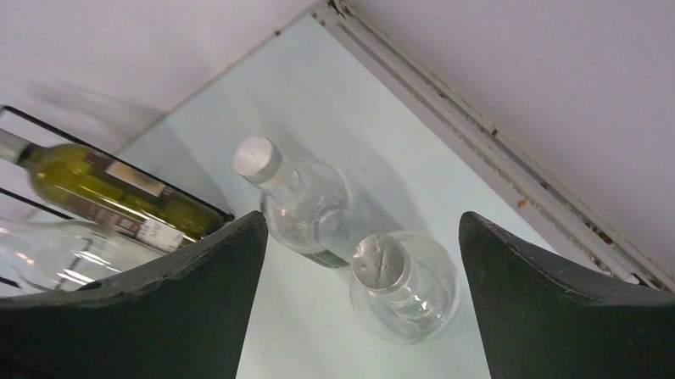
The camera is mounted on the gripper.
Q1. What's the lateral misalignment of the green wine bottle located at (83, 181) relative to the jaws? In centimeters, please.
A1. left 31.1

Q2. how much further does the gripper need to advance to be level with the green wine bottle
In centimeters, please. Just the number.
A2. 17.0

